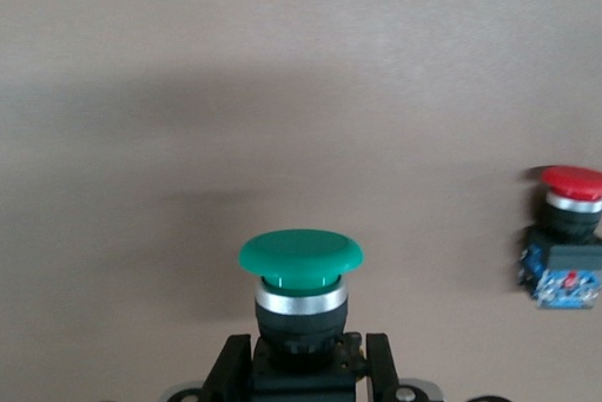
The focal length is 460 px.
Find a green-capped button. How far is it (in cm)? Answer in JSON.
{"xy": [299, 261], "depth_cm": 13.3}
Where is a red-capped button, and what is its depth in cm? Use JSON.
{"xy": [574, 183], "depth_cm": 23.5}
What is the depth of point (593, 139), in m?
0.258
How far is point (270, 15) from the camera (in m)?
0.231
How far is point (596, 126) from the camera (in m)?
0.256
